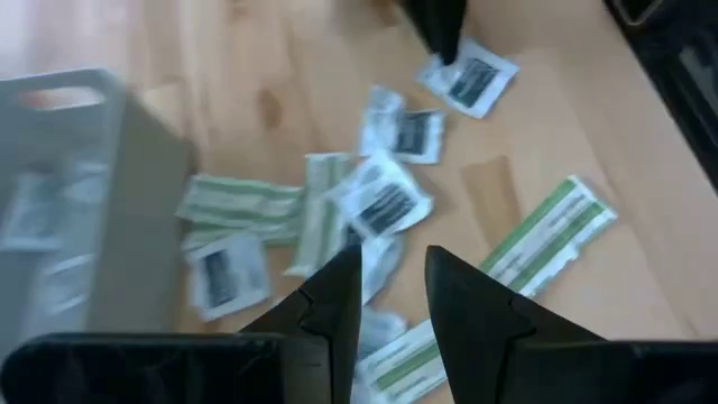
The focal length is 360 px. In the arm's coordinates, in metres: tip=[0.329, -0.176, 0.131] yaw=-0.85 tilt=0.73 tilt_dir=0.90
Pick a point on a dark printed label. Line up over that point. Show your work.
Dark printed label: at (479, 73)
Going straight down, the gripper lands at: (410, 307)
Error right in the image ≈ 0.056 m
Error up in the image ≈ 0.156 m
Image right, in the arm's axes = (cos(yaw), sin(yaw)) = (cos(-0.85), sin(-0.85)) = (0.660, -0.751)
Image up, in the arm's axes = (-sin(yaw), cos(yaw)) = (0.751, 0.660)
Move = error right × image right + error up × image up = 0.056 × (0.660, -0.751) + 0.156 × (0.751, 0.660) = (0.154, 0.061) m
New position = tip + move = (0.329, -0.176) + (0.154, 0.061) = (0.483, -0.115) m
Length of the move = √(0.154² + 0.061²) = 0.166 m
Lined up already (within 0.02 m)? 0.166 ≥ 0.02, so no
